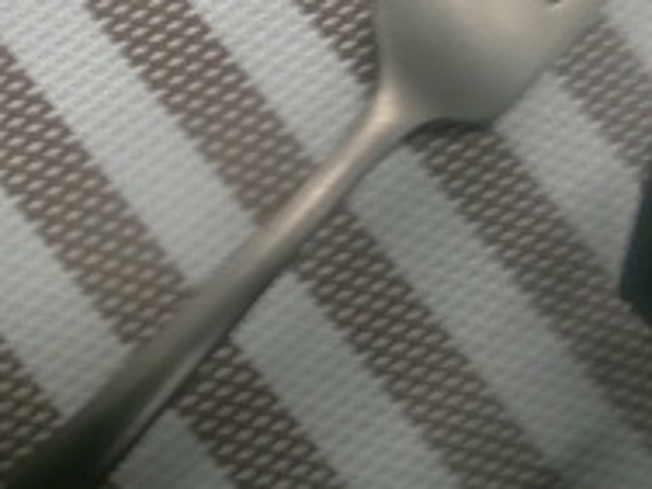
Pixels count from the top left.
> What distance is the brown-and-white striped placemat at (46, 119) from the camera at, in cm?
9.3 centimeters
